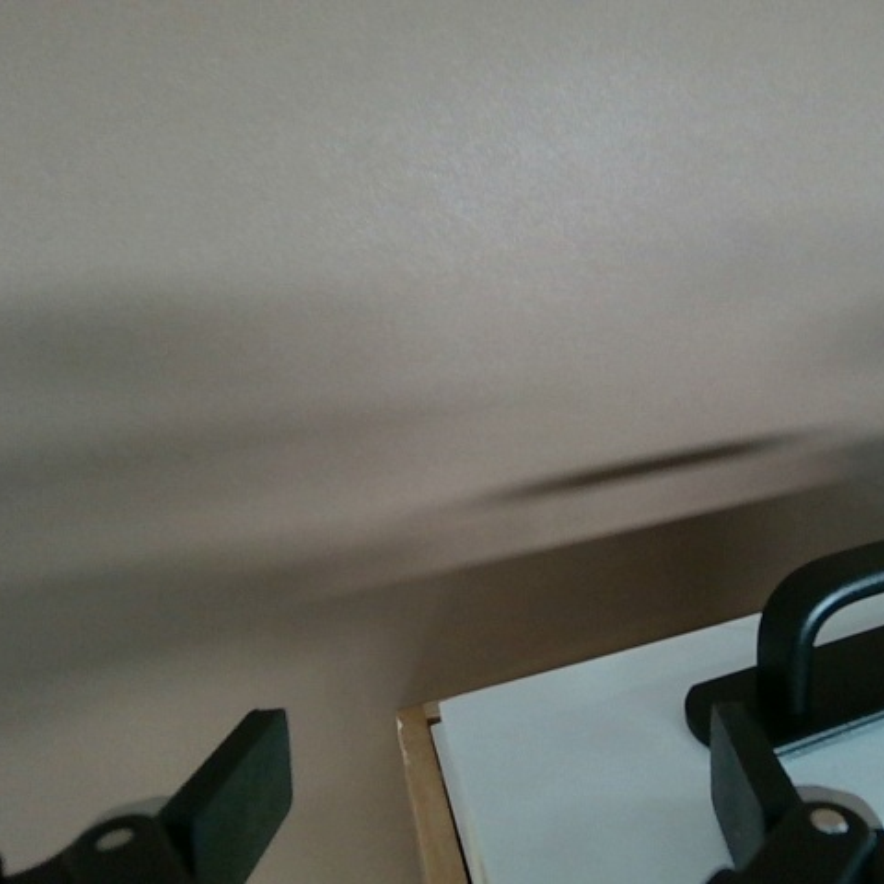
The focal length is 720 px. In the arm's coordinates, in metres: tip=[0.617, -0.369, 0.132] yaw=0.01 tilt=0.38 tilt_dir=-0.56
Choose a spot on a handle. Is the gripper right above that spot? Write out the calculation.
Handle: pixel (864, 571)
Going straight down, the gripper lands at: (412, 511)
Gap right in the picture ~ 0.089 m
Gap up in the picture ~ 0.027 m, ignoring height (the point only appears below the landing spot because of the viewpoint)
Picture right, in the arm's axes = (cos(yaw), sin(yaw)) = (cos(0.01), sin(0.01)) = (1.000, 0.010)
Picture up, in the arm's axes = (-sin(yaw), cos(yaw)) = (-0.010, 1.000)
Move = gap right * picture right + gap up * picture up = 0.089 * (1.000, 0.010) + 0.027 * (-0.010, 1.000) = (0.089, 0.028) m
Goal = tip + move = (0.617, -0.369) + (0.089, 0.028) = (0.706, -0.341) m
Distance to move = sqrt(0.089**2 + 0.028**2) = 0.093 m
Lined up (within 0.02 m)? 0.093 >= 0.02, so no
